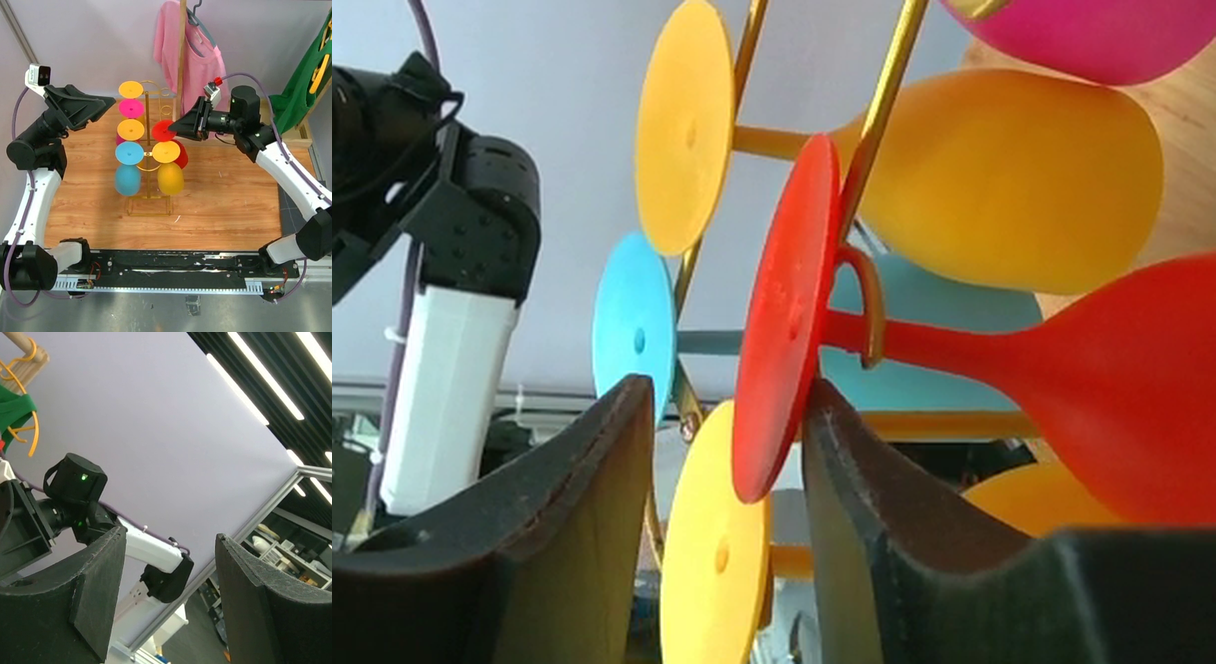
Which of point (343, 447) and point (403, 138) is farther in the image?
point (343, 447)

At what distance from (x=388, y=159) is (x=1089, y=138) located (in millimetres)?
310

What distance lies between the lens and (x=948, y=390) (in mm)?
302

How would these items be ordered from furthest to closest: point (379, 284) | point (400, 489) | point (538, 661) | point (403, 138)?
point (379, 284) > point (400, 489) > point (403, 138) > point (538, 661)

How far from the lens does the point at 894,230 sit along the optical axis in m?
0.271

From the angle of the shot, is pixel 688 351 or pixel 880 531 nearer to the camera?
pixel 880 531

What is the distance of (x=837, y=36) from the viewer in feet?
2.376

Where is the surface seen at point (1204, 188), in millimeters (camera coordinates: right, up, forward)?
(255, 85, 456)

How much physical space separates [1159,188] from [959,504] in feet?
0.792

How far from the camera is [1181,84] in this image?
475 millimetres

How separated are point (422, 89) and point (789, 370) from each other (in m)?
0.323

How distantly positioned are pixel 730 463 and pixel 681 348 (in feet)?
0.269

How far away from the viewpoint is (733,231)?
0.833 metres

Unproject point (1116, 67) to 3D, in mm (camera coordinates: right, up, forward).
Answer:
(118, 92, 264)

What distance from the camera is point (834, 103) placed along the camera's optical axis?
0.768 metres

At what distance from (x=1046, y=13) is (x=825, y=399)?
6.97 inches

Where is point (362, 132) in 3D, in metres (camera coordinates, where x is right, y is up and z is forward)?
(-0.186, 0.090, 0.340)

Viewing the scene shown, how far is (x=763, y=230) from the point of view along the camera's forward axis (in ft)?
2.758

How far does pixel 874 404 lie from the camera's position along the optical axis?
0.985 feet

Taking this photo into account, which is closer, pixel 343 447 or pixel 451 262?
pixel 451 262

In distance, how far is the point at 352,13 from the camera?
0.606m

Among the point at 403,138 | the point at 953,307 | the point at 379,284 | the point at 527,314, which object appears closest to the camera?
the point at 953,307

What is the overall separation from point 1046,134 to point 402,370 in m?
0.370
